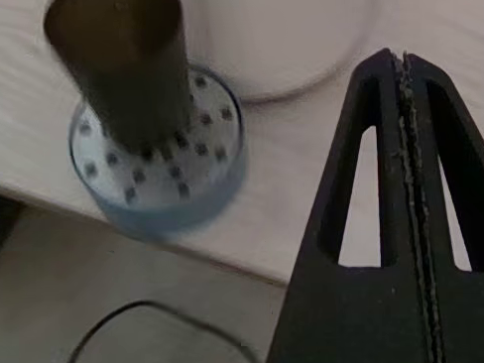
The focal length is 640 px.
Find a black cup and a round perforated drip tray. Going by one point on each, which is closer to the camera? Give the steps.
Black cup: pixel (113, 17), depth ≈ 38.3 cm
Round perforated drip tray: pixel (162, 187), depth ≈ 42.4 cm
Depths: 38.3 < 42.4
Answer: black cup
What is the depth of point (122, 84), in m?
0.354
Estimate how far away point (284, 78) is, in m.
0.494
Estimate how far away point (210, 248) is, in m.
0.455
